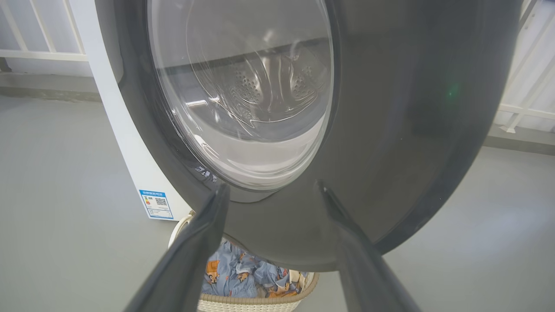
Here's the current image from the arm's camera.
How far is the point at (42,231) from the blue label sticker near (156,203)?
0.310 m
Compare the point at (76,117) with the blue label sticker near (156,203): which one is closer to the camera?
The blue label sticker near (156,203)
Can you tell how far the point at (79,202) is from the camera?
0.613 m
